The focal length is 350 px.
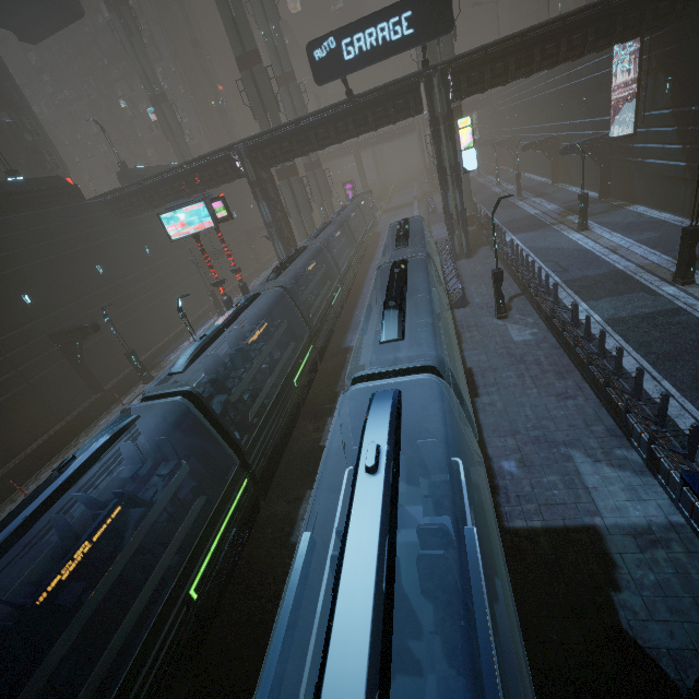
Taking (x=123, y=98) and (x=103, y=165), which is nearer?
(x=123, y=98)

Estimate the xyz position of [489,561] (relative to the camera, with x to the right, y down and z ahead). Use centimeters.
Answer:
(245, 370, 609)

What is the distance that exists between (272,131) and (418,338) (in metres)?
22.3

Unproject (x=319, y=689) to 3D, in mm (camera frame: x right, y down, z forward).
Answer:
(-246, 2789, 2865)

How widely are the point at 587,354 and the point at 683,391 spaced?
2.70 m

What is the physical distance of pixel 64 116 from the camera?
63.1 metres

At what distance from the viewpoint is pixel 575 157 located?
34.5 m

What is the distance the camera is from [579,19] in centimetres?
1864

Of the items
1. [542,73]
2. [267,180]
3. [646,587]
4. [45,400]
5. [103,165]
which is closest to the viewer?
[646,587]

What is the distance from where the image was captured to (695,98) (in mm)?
19203

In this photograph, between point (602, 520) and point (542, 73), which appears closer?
point (602, 520)

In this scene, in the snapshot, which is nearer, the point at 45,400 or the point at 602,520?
the point at 602,520

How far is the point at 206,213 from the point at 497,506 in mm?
19102

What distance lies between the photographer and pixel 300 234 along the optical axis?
122 ft

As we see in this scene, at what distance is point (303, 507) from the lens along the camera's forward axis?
1240cm

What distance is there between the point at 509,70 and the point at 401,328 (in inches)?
841

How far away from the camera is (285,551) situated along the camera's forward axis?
36.5 ft

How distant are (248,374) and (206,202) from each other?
38.4 feet

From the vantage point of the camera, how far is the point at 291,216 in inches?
1446

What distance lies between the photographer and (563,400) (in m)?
11.7

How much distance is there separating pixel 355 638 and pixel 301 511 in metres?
9.85

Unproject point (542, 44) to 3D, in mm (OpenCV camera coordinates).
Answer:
(10850, -17182, 19672)

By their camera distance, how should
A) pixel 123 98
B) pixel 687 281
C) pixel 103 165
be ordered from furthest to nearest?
pixel 103 165, pixel 123 98, pixel 687 281
